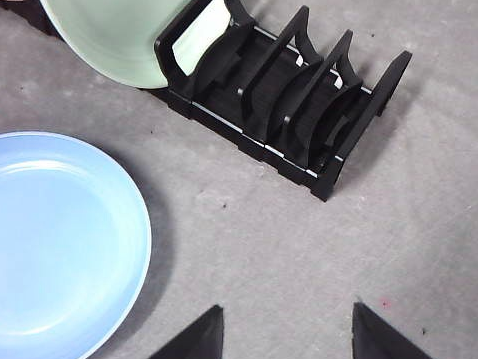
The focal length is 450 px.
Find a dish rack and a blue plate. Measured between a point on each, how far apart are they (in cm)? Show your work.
Dish rack: pixel (295, 108), depth ≈ 34.5 cm
Blue plate: pixel (55, 243), depth ≈ 36.0 cm
Offset across the image ≈ 21.7 cm
Depth offset = 36.0 - 34.5 = 1.5 cm
Straight-line distance = √(offset across the image² + depth offset²) = √(21.7² + 1.5²) = 21.8 cm
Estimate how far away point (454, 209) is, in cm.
40.7
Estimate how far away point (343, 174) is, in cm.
41.1
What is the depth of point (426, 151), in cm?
42.7
